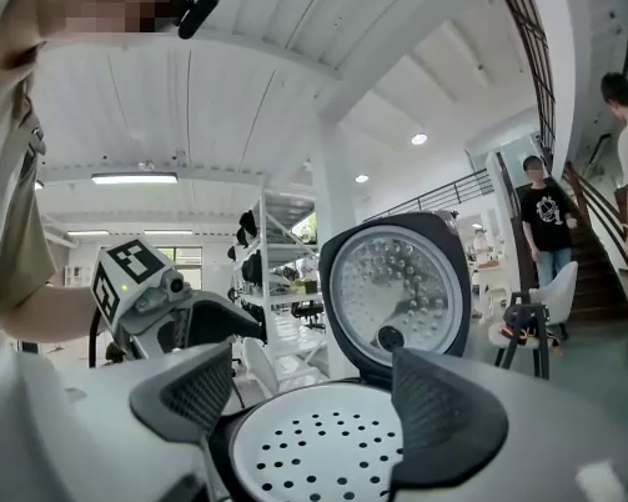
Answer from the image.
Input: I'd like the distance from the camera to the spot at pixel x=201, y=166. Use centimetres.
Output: 232.1 centimetres.
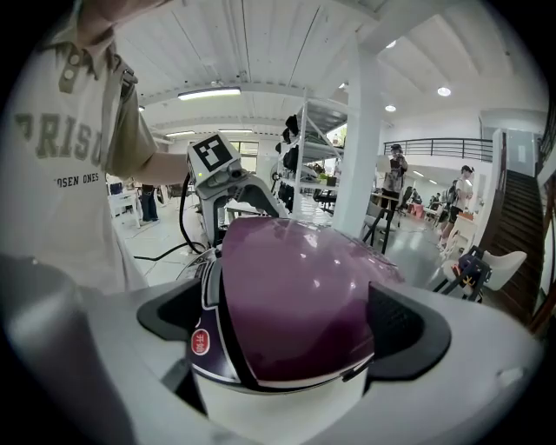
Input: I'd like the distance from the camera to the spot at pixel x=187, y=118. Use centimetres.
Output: 299.6 centimetres.
